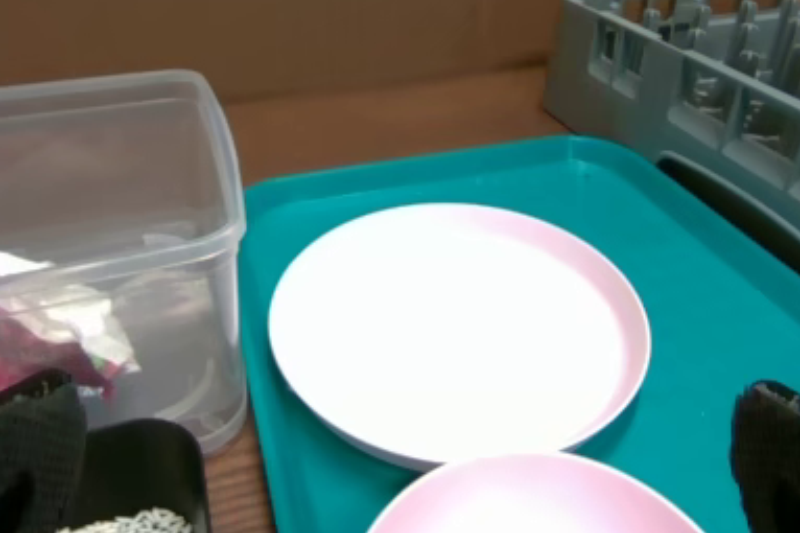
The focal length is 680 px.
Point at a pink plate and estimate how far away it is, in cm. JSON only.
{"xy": [519, 498], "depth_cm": 23.4}
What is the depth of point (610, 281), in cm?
36.6
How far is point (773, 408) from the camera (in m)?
0.086
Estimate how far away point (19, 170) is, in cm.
37.9
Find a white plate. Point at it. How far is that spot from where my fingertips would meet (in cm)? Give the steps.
Where the fingertips would meet: at (404, 407), depth ≈ 9.5 cm
White plate: at (462, 331), depth ≈ 35.2 cm
Forward = object depth − fingertip depth = 35.2 − 9.5 = 25.7 cm
Right of the fingertips ≈ 2.8 cm
Down from the fingertips ≈ 5.1 cm
Total distance = √(forward² + right² + down²) = √(25.7² + 2.8² + 5.1²) = 26.4 cm
